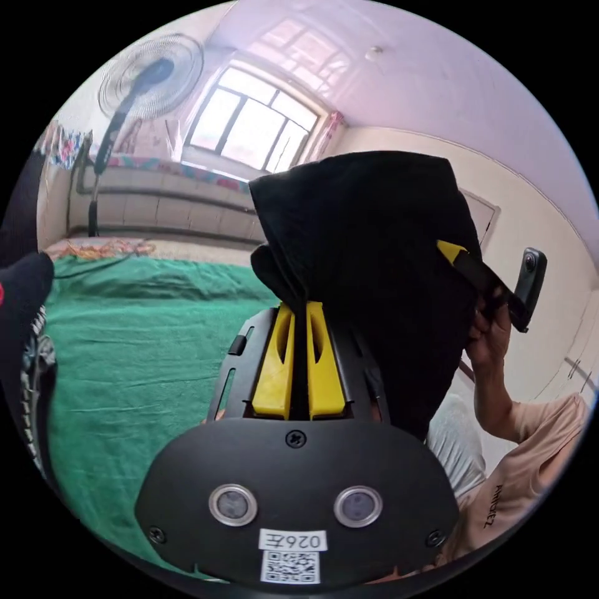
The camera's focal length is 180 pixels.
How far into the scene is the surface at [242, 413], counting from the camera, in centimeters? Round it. 6 centimeters
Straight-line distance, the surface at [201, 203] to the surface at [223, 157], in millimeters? 2173 millimeters
